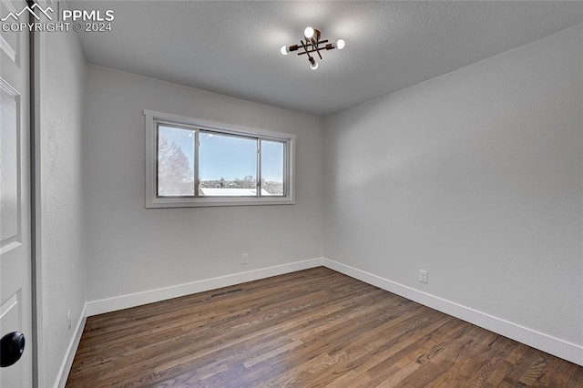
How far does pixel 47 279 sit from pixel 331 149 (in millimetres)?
3562

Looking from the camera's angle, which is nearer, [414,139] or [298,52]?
[298,52]

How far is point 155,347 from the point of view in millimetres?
2000

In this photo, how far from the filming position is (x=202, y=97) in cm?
308

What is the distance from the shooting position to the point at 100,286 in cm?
254

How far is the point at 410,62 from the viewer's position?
2404mm

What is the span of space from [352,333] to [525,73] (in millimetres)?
2656

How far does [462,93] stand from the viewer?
8.16 ft

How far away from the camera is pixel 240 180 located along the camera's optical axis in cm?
354

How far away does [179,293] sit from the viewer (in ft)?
9.68

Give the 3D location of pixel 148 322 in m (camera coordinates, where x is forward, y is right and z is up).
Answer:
(2.37, -1.35, -1.22)

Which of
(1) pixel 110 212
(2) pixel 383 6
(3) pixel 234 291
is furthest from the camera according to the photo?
(3) pixel 234 291

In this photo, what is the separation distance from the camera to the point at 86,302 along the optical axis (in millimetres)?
2471

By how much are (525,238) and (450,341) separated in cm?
107

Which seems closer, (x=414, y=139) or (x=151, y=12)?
(x=151, y=12)

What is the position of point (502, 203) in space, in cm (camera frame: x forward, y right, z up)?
(223, 187, -8)

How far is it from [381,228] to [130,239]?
295 cm

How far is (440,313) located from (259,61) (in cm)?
313

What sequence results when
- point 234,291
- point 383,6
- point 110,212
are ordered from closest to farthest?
1. point 383,6
2. point 110,212
3. point 234,291

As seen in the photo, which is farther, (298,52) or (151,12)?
(298,52)

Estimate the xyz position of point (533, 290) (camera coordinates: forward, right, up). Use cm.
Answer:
(206, 198, -79)

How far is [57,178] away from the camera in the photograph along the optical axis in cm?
152

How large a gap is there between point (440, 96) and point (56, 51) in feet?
10.5
